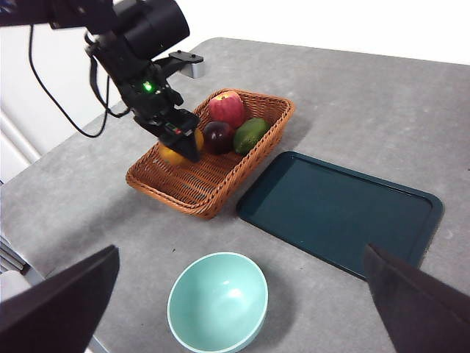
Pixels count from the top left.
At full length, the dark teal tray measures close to 11 in.
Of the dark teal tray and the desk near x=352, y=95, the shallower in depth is the dark teal tray.
